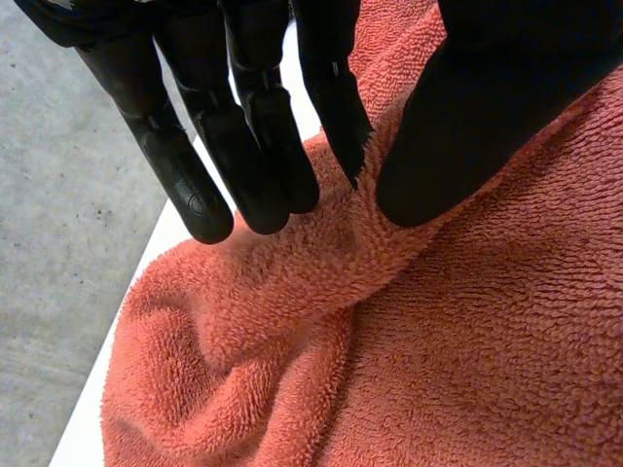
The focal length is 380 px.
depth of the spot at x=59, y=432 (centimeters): 42.7
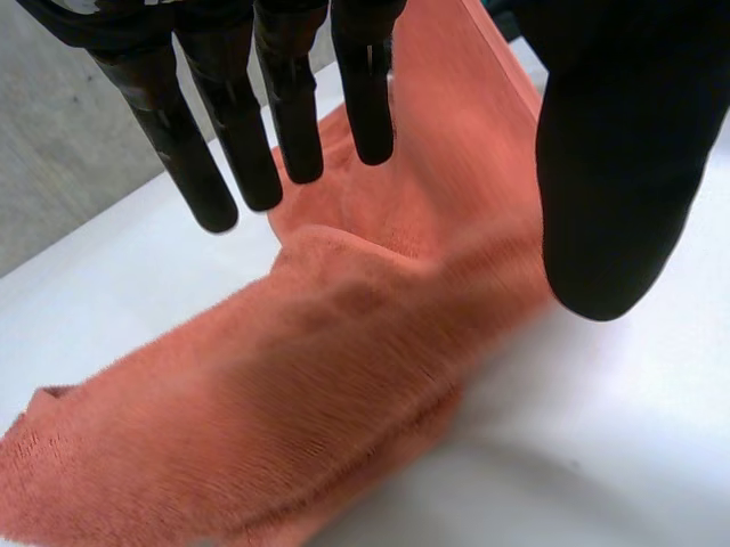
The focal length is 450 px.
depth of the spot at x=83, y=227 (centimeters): 69.0
